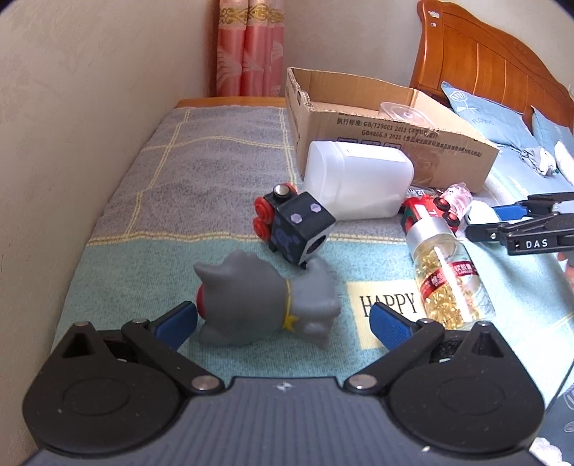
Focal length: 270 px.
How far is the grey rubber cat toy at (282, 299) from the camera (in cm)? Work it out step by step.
Real span ≈ 7.4 cm
Edge pixels: (196, 298), (340, 300)
Span in the image = √((340 − 196)² + (300 − 298)²) = 144 px
Distance from the camera = focal length × real span ÷ span in the image = 270 × 7.4 ÷ 144 = 13.9 cm
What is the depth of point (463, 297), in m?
0.140
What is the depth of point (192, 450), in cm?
3.7
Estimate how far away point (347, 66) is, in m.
1.163
